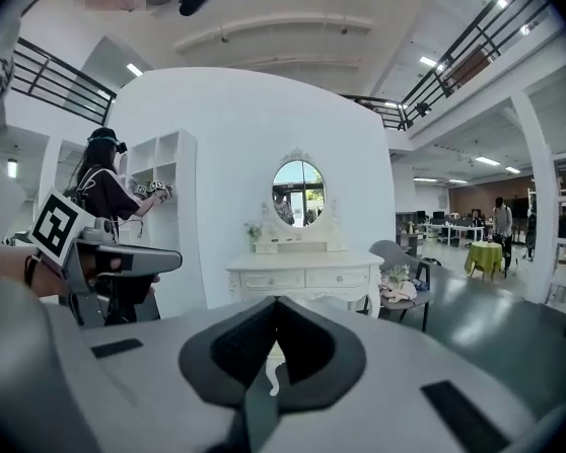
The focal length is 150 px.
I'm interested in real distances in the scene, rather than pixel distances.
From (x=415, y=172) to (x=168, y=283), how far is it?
5866 millimetres

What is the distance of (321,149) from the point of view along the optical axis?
3.959 ft

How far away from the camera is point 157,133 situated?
4.207 feet

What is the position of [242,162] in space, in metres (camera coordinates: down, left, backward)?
(-0.562, 0.350, -1.254)

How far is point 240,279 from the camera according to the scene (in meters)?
0.907

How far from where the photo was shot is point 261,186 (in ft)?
4.129

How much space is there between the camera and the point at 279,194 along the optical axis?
1.265m

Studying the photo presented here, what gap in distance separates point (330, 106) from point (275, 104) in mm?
521

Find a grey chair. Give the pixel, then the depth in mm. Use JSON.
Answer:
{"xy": [386, 252], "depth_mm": 1176}

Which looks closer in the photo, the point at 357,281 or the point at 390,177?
the point at 357,281

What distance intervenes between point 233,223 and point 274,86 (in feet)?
4.677

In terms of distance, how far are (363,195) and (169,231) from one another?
5.876ft

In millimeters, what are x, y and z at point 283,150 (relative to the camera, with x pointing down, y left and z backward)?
(-649, -8, -1221)

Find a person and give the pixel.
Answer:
[107,196]

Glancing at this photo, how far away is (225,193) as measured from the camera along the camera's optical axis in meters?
1.287

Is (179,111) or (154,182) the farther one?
(179,111)

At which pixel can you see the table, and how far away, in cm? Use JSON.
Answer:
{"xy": [303, 267], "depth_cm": 88.2}

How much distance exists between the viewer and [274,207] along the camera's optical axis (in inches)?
49.46

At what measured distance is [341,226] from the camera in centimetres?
123.8

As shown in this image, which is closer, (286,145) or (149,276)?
(149,276)
